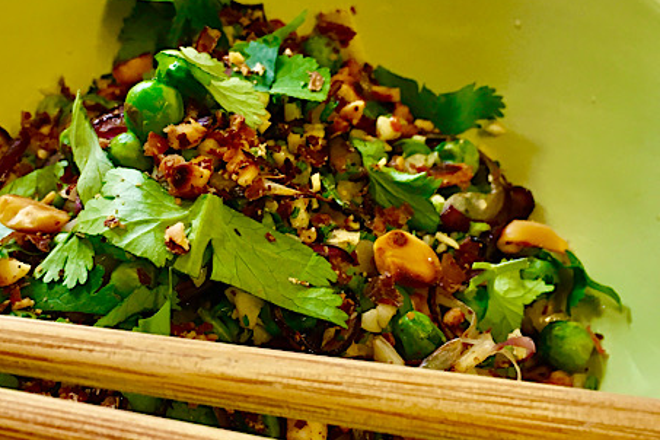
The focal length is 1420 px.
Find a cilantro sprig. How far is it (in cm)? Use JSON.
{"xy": [216, 238], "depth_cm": 19.4}
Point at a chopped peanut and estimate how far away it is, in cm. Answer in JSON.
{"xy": [29, 214], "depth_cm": 20.4}
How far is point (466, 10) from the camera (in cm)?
23.3
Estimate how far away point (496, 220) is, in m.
0.218
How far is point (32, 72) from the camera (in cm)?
23.4
